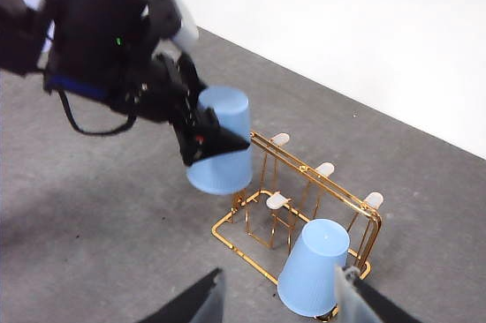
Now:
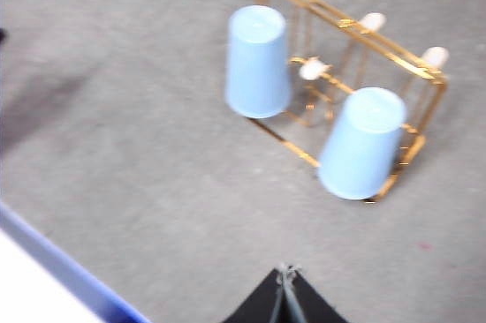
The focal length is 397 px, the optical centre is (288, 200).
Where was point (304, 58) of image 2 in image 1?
[271, 192]
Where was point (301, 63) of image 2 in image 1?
[268, 195]
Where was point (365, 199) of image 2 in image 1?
[318, 318]
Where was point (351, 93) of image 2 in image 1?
[307, 222]
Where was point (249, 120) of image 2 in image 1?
[218, 239]
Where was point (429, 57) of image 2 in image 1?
[369, 200]
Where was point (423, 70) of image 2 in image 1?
[364, 209]
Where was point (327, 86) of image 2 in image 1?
[288, 215]
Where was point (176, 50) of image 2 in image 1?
[159, 177]
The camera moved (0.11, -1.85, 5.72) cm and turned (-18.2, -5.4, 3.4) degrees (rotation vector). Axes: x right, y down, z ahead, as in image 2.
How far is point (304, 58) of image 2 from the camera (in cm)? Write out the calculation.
In image 1: (271, 192)
Lens distortion: small
Corrected for the turn = (271, 192) rotated by (18.2, 5.4, -3.4) degrees = (304, 60)
Parallax in y = 60 - 58 = 2 px, too small to triangulate
Depth by eye ≈ 59.0 cm
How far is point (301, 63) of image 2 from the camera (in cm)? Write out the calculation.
In image 1: (268, 195)
Lens distortion: small
Corrected for the turn = (268, 195) rotated by (18.2, 5.4, -3.4) degrees = (301, 64)
Parallax in y = 64 - 63 = 1 px, too small to triangulate
Depth by eye ≈ 58.5 cm
